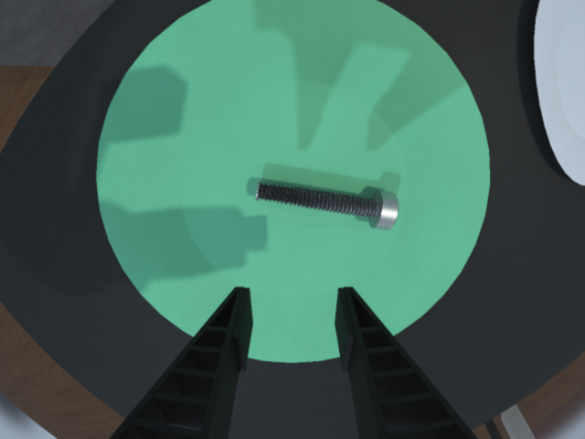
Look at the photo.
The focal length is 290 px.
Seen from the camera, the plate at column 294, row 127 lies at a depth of 0.160 meters.
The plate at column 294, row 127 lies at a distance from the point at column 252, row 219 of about 0.062 meters.
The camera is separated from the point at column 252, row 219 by 0.182 meters.
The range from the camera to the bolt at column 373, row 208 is 0.164 meters.
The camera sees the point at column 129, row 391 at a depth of 0.266 meters.
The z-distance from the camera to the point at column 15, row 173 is 0.166 meters.
